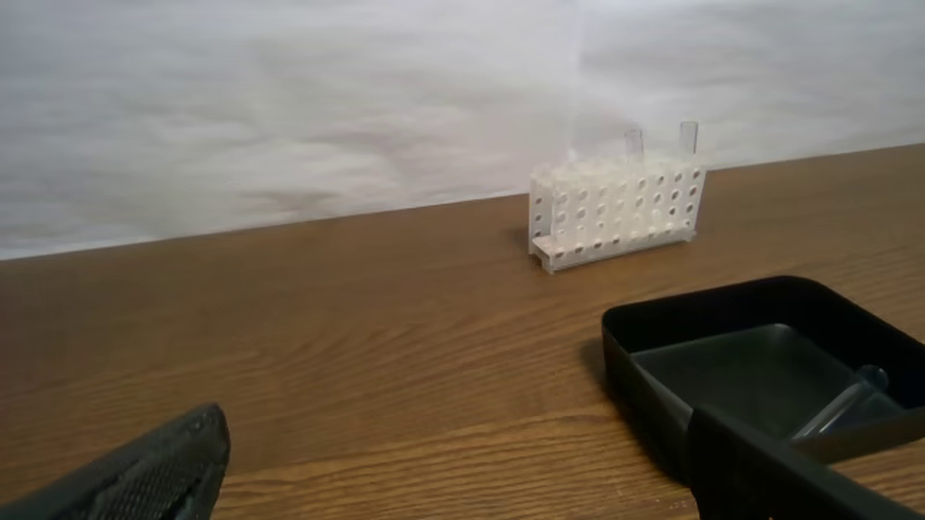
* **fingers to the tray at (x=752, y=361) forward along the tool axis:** 22.4 centimetres
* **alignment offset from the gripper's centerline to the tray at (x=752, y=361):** 21.3 centimetres to the right, then 15.1 centimetres down
